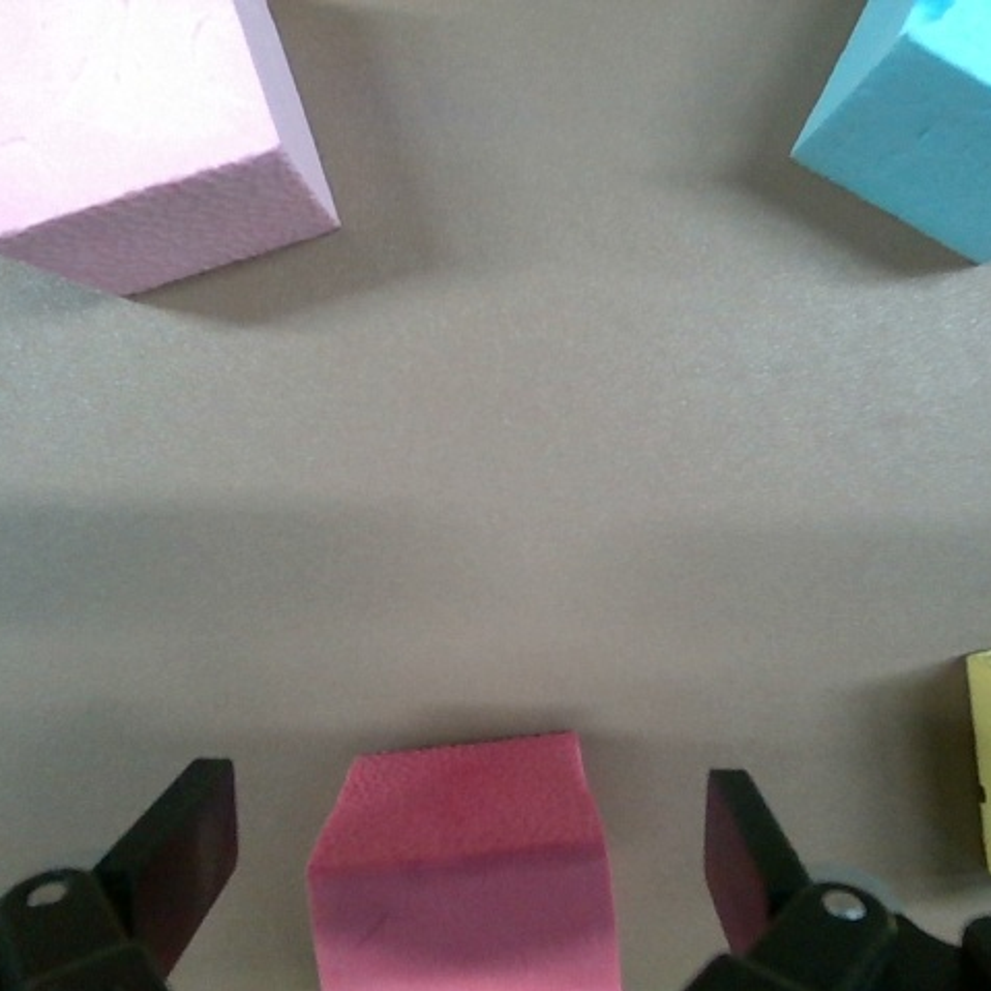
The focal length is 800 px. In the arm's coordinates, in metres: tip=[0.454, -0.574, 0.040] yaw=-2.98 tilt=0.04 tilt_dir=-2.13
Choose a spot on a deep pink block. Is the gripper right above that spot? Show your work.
Deep pink block: pixel (456, 857)
Where the gripper would land: (471, 808)
Offset right in the image ~ -0.003 m
Offset up in the image ~ -0.004 m
Image right, in the arm's axes = (cos(yaw), sin(yaw)) = (cos(-2.98), sin(-2.98)) = (-0.987, -0.161)
Image up, in the arm's axes = (-sin(yaw), cos(yaw)) = (0.161, -0.987)
Move = offset right * image right + offset up * image up = -0.003 * (-0.987, -0.161) + (-0.004) * (0.161, -0.987) = (0.002, 0.004) m
Goal = tip + move = (0.454, -0.574) + (0.002, 0.004) = (0.456, -0.570) m
Distance to move = sqrt(0.002**2 + 0.004**2) = 0.004 m
Lined up (within 0.02 m)? 0.004 < 0.02, so yes
